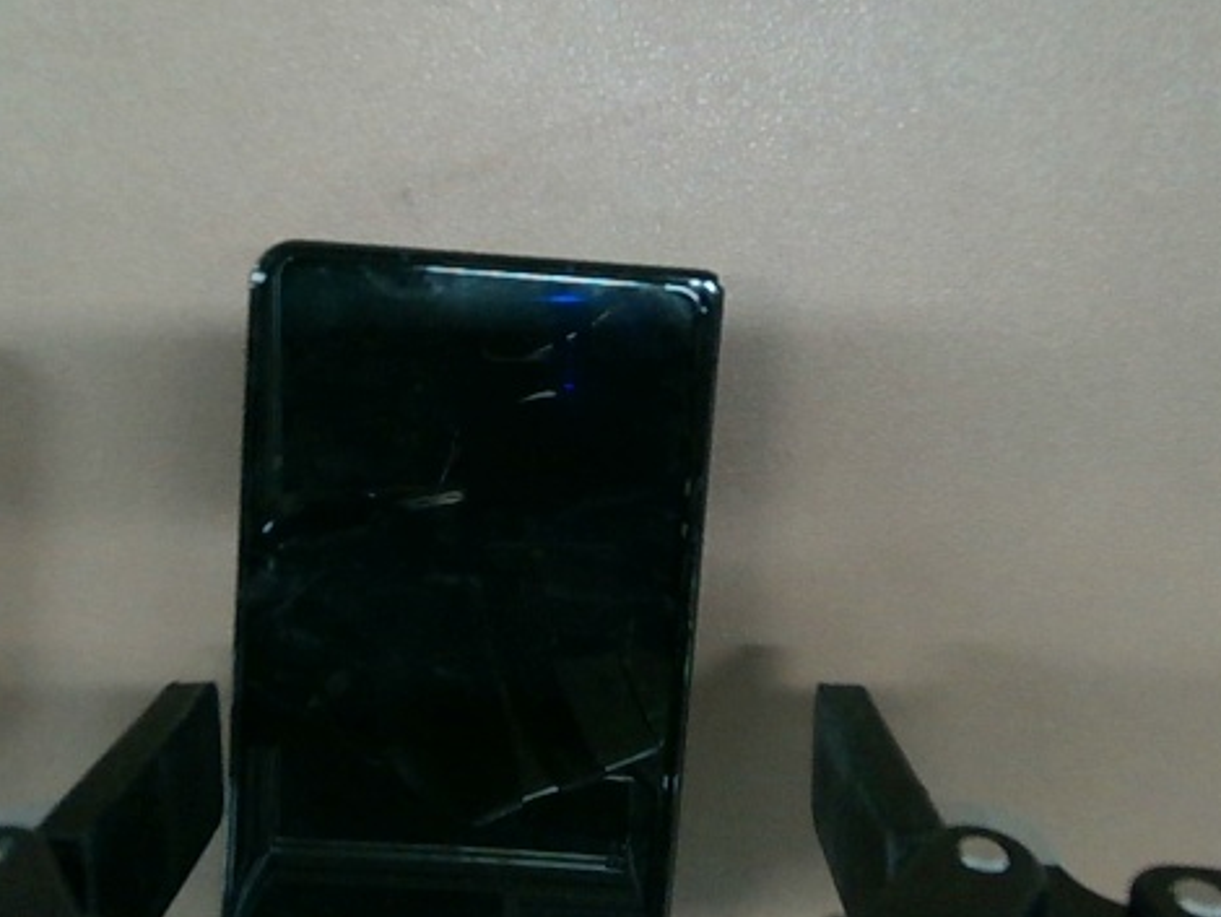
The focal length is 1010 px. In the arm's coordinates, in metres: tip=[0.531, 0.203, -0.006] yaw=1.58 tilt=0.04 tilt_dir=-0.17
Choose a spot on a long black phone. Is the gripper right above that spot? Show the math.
Long black phone: pixel (474, 575)
Spot straight below the gripper: (519, 708)
Error right in the image ≈ -0.005 m
Error up in the image ≈ 0.028 m
Image right, in the arm's axes = (cos(yaw), sin(yaw)) = (cos(1.58), sin(1.58)) = (-0.009, 1.000)
Image up, in the arm's axes = (-sin(yaw), cos(yaw)) = (-1.000, -0.009)
Move = error right × image right + error up × image up = -0.005 × (-0.009, 1.000) + 0.028 × (-1.000, -0.009) = (-0.028, -0.005) m
Target = tip + move = (0.531, 0.203) + (-0.028, -0.005) = (0.503, 0.198) m
Distance to move = √((-0.028)² + (-0.005)²) = 0.028 m
Lined up (within 0.02 m)? 0.028 ≥ 0.02, so no
